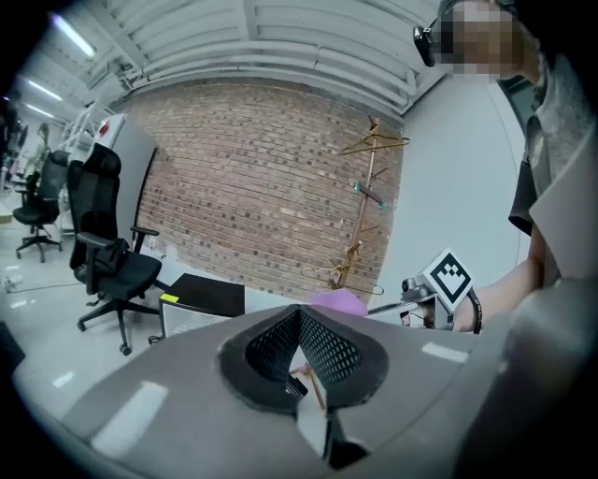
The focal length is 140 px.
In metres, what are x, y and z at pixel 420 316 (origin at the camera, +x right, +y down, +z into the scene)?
(0.158, 0.102, 0.133)

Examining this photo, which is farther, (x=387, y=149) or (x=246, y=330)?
(x=387, y=149)

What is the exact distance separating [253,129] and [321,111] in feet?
2.26

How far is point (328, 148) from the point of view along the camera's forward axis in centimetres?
113.4

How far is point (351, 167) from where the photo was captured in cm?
116.0

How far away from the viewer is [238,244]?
1135mm

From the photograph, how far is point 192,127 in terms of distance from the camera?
101.3 centimetres

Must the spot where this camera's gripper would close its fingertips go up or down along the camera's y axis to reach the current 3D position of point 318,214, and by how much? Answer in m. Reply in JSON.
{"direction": "up", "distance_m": 0.250}

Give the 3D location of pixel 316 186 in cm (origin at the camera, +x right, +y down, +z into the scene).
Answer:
(15.1, -43.6, 114.8)

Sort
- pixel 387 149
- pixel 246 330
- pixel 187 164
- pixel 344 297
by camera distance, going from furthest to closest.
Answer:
pixel 387 149
pixel 187 164
pixel 344 297
pixel 246 330

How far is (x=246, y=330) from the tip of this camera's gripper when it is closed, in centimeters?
5.6

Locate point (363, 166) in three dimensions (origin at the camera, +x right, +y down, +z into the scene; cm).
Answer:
(61.3, -67.5, 116.8)

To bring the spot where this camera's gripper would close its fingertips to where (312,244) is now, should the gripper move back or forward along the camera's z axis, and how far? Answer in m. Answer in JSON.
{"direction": "forward", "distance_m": 1.067}

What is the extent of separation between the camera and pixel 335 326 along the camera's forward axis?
74mm

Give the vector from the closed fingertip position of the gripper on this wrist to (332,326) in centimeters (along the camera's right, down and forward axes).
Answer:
(1.2, 0.0, -3.4)

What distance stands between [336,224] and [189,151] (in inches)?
62.07

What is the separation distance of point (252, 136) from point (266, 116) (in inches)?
10.04

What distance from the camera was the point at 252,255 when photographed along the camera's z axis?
3.769ft

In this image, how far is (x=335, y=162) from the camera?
1.15 meters

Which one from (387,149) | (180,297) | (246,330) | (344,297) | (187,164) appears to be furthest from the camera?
(387,149)

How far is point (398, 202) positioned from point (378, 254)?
552 millimetres

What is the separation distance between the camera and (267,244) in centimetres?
115.1

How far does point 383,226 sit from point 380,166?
0.59 m

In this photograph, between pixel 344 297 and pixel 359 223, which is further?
pixel 359 223

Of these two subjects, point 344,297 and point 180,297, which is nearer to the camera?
point 344,297

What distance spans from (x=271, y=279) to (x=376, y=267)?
0.98m

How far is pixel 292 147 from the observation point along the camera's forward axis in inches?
43.76
